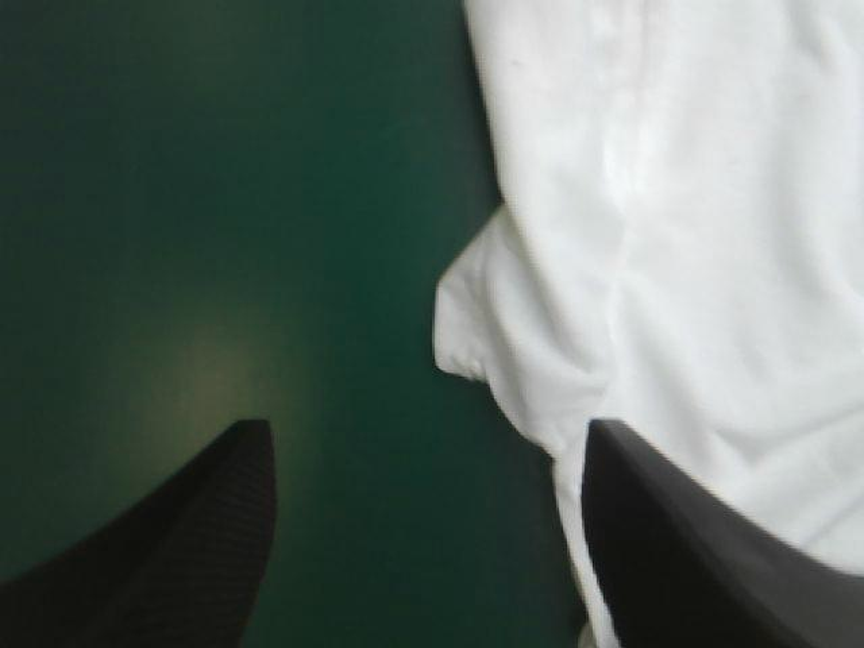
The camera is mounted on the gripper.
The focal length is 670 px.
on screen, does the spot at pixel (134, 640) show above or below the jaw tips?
Below
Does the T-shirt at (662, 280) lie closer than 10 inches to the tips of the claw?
Yep
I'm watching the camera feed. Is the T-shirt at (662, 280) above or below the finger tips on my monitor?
Above
